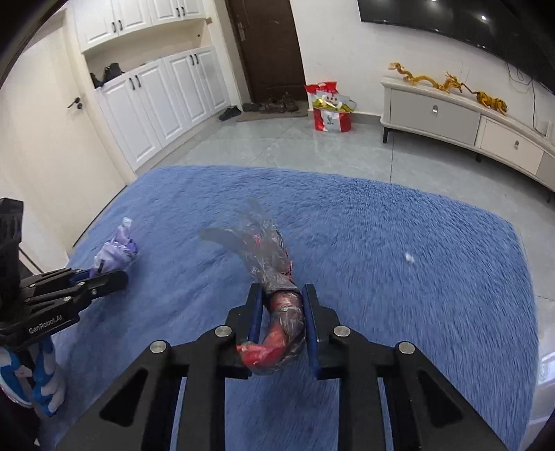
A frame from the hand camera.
> distance from camera to the small white scrap at (409, 257), in centimetres? Answer in a sentence.
The distance from the camera to the small white scrap at (409, 257) comes out to 13.2 centimeters.
> The surface at (393, 83) — depth, in centimetres? Answer in a sentence.
The range from the camera to the surface at (393, 83) is 83.4 centimeters.
> Is it the case that the surface at (236, 73) is closer to the camera than the surface at (201, 156)? Yes or no?
No
> Find the distance between the surface at (379, 211) and the camera. [centimetres] Answer in a sentence.
The surface at (379, 211) has a depth from the camera of 16.5 centimeters.
> Is the surface at (353, 75) out past 200 centimeters from the camera? Yes or no?
No
> What distance is the wrapper at (116, 248) from the camera at, in centimetres? Answer in a sentence.
From where the picture was taken, the wrapper at (116, 248) is about 16.3 centimeters away.
